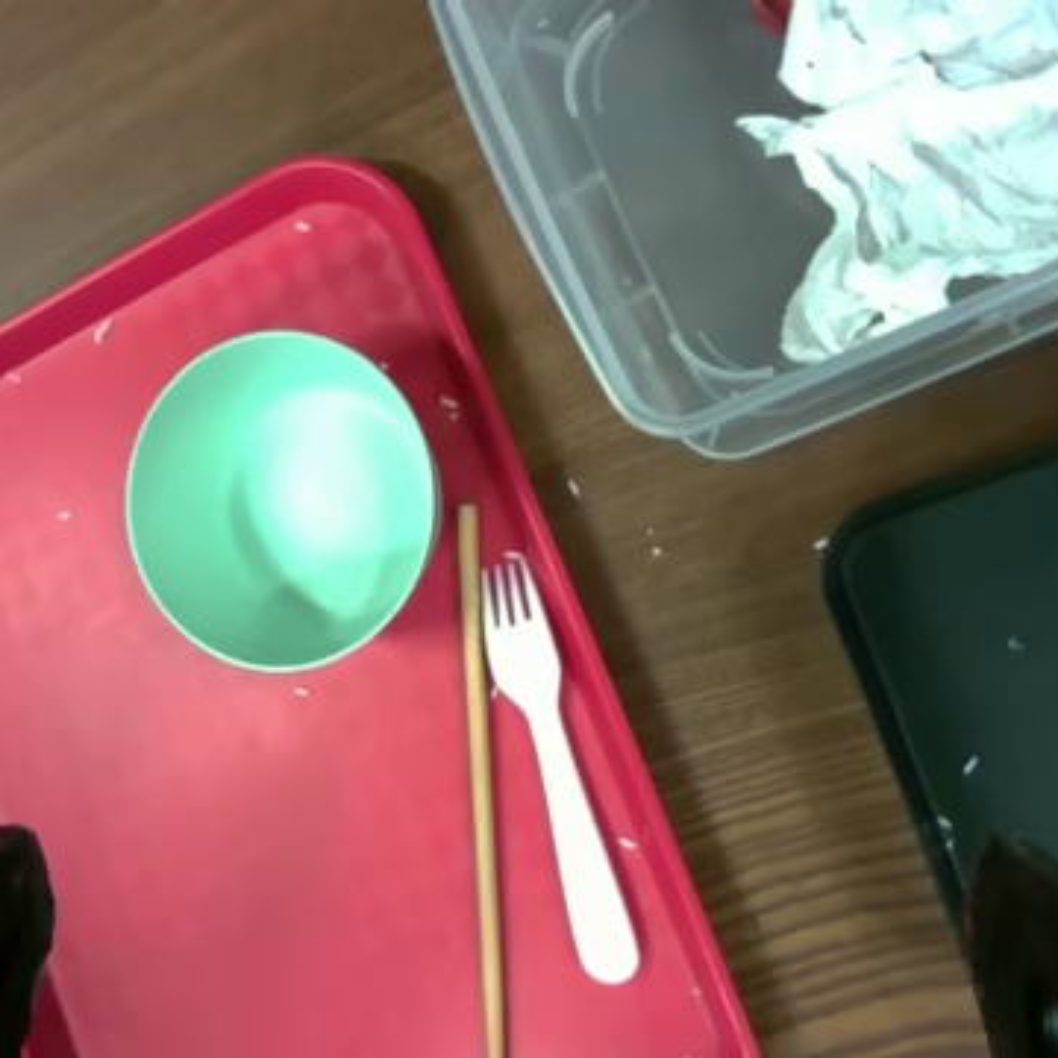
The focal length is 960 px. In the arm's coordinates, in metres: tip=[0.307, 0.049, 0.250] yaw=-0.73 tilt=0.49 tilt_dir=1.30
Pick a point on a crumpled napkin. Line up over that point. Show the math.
Crumpled napkin: at (985, 133)
Spot straight below the gripper: (674, 629)
Offset right in the picture ≈ 0.097 m
Offset up in the picture ≈ 0.161 m
Picture right, in the arm's axes = (cos(yaw), sin(yaw)) = (cos(-0.73), sin(-0.73)) = (0.745, -0.667)
Picture up, in the arm's axes = (-sin(yaw), cos(yaw)) = (0.667, 0.745)
Move = offset right × picture right + offset up × picture up = 0.097 × (0.745, -0.667) + 0.161 × (0.667, 0.745) = (0.180, 0.055) m
New position = tip + move = (0.307, 0.049) + (0.180, 0.055) = (0.487, 0.104) m
Distance to move = √(0.180² + 0.055²) = 0.188 m
Lined up already (within 0.02 m)? 0.188 ≥ 0.02, so no
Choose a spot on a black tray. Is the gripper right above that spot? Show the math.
Black tray: at (1041, 677)
Spot straight below the gripper: (674, 629)
Offset right in the picture ≈ 0.122 m
Offset up in the picture ≈ -0.012 m
Picture right, in the arm's axes = (cos(yaw), sin(yaw)) = (cos(-0.73), sin(-0.73)) = (0.745, -0.667)
Picture up, in the arm's axes = (-sin(yaw), cos(yaw)) = (0.667, 0.745)
Move = offset right × picture right + offset up × picture up = 0.122 × (0.745, -0.667) + (-0.012) × (0.667, 0.745) = (0.083, -0.090) m
New position = tip + move = (0.307, 0.049) + (0.083, -0.090) = (0.390, -0.041) m
Distance to move = √(0.083² + (-0.090)²) = 0.122 m
Lined up (within 0.02 m)? 0.122 ≥ 0.02, so no
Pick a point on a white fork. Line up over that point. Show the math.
White fork: at (562, 794)
Spot straight below the gripper: (674, 629)
Offset right in the picture ≈ -0.040 m
Offset up in the picture ≈ -0.062 m
Picture right, in the arm's axes = (cos(yaw), sin(yaw)) = (cos(-0.73), sin(-0.73)) = (0.745, -0.667)
Picture up, in the arm's axes = (-sin(yaw), cos(yaw)) = (0.667, 0.745)
Move = offset right × picture right + offset up × picture up = -0.040 × (0.745, -0.667) + (-0.062) × (0.667, 0.745) = (-0.071, -0.020) m
New position = tip + move = (0.307, 0.049) + (-0.071, -0.020) = (0.236, 0.029) m
Distance to move = √((-0.071)² + (-0.020)²) = 0.074 m
Lined up already (within 0.02 m)? 0.074 ≥ 0.02, so no
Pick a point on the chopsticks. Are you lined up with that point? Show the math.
Chopsticks: at (477, 794)
Spot straight below the gripper: (674, 629)
Offset right in the picture ≈ -0.073 m
Offset up in the picture ≈ -0.064 m
Picture right, in the arm's axes = (cos(yaw), sin(yaw)) = (cos(-0.73), sin(-0.73)) = (0.745, -0.667)
Picture up, in the arm's axes = (-sin(yaw), cos(yaw)) = (0.667, 0.745)
Move = offset right × picture right + offset up × picture up = -0.073 × (0.745, -0.667) + (-0.064) × (0.667, 0.745) = (-0.097, 0.001) m
New position = tip + move = (0.307, 0.049) + (-0.097, 0.001) = (0.210, 0.050) m
Distance to move = √((-0.097)² + 0.001²) = 0.097 m
Lined up (within 0.02 m)? 0.097 ≥ 0.02, so no
